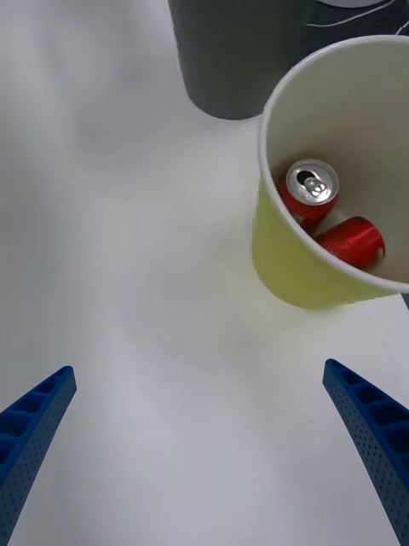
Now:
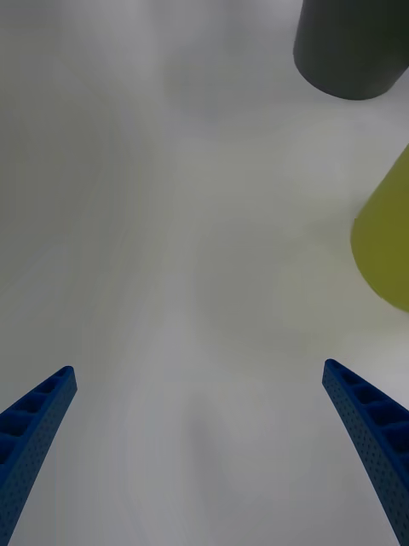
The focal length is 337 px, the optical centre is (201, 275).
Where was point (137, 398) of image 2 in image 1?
[93, 421]
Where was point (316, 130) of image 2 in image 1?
[213, 156]
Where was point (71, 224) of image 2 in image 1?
[15, 290]
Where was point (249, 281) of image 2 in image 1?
[169, 308]
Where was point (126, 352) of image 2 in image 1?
[78, 387]
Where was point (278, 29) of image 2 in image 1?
[169, 60]
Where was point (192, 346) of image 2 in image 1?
[130, 372]
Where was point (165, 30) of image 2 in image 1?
[66, 84]
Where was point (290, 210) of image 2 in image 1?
[196, 237]
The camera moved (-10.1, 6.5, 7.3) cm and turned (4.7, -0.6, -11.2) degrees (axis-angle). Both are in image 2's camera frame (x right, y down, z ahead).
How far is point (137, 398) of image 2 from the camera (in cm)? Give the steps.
Match in image 1: (93, 421)
Lens distortion: small
Without the rotation = (93, 421) rotated by (-4.7, 0.6, 11.2) degrees = (63, 430)
Shift in x = 63 - 137 = -74 px
Pixels from centre = 63 - 201 = -138 px
Depth = (focal length * move right - pixels from centre * move ahead) / shift = (337 * (-10.1) - (-138) * 7.3) / (-74) = (-3403.7 - (-1007.4)) / (-74) = -2396.3 / (-74) = 32.4 cm
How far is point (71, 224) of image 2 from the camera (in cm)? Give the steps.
Match in image 1: (15, 290)
Lens distortion: small
Without the rotation = (15, 290) rotated by (-4.7, 0.6, 11.2) degrees = (17, 281)
Shift in y = 281 - 224 = 57 px
Pixels from centre = 281 - 275 = 6 px
Depth = (focal length * move down - pixels from centre * move ahead) / shift = (337 * 6.5 - 6 * 7.3) / 57 = (2190.5 - 43.8) / 57 = 2146.7 / 57 = 37.7 cm
